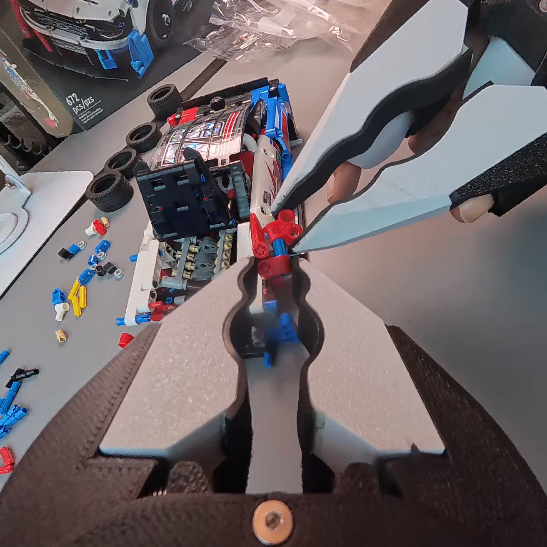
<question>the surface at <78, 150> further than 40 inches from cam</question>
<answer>Nope.</answer>
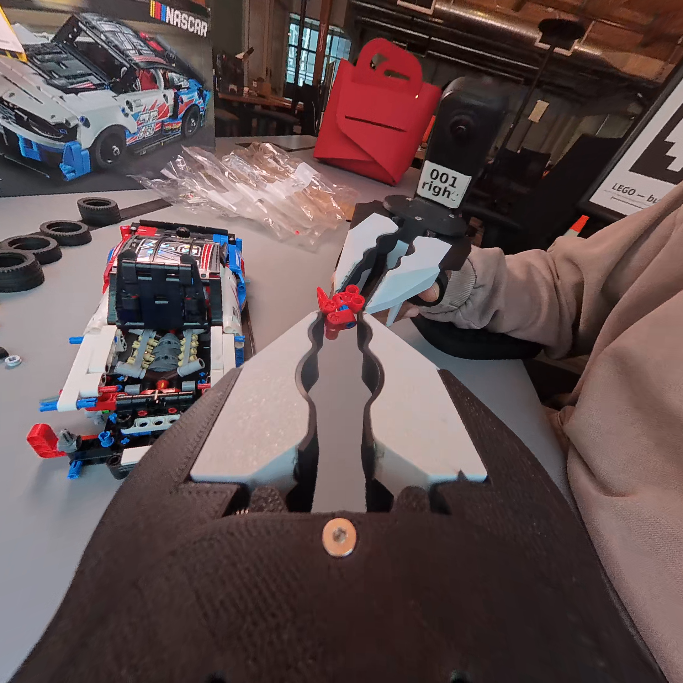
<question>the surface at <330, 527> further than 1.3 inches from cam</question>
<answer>Yep.</answer>
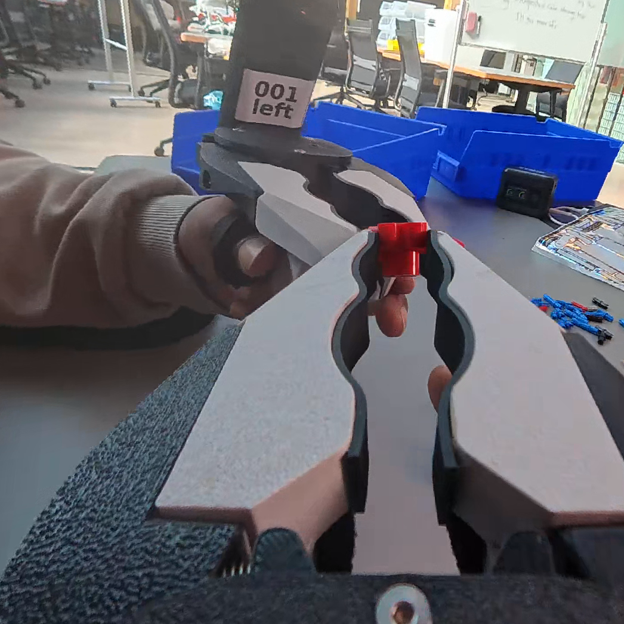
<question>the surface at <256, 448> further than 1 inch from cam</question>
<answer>Yep.</answer>
